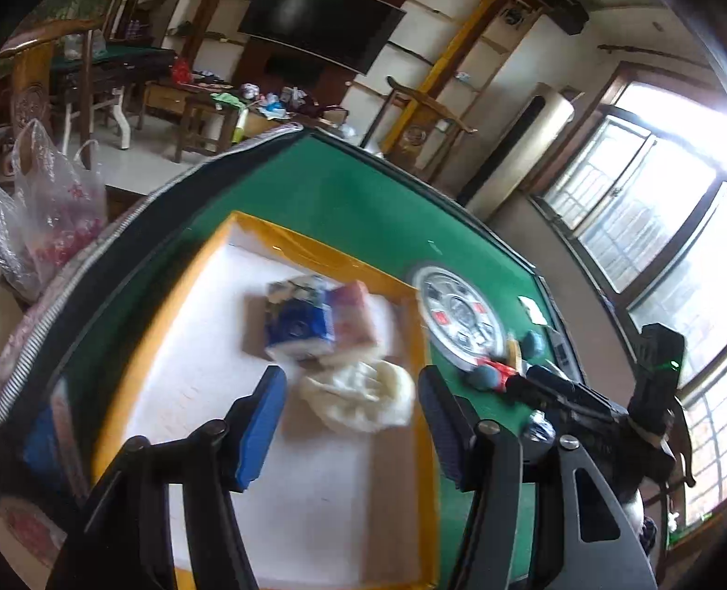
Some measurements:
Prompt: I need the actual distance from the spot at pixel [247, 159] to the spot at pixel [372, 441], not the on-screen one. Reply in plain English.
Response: Just about 17 inches.

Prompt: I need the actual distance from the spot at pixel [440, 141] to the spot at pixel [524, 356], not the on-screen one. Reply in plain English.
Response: Just about 86 inches.

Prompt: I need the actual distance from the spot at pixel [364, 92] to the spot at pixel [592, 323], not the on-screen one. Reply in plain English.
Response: Just about 92 inches.

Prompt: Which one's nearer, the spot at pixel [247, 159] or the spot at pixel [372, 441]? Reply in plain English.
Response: That's the spot at pixel [372, 441].

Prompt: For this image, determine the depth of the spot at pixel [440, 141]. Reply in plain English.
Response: 83 inches.

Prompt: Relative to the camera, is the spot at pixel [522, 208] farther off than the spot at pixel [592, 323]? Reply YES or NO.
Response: YES

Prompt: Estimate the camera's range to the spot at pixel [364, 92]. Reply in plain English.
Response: Maybe 78 inches.

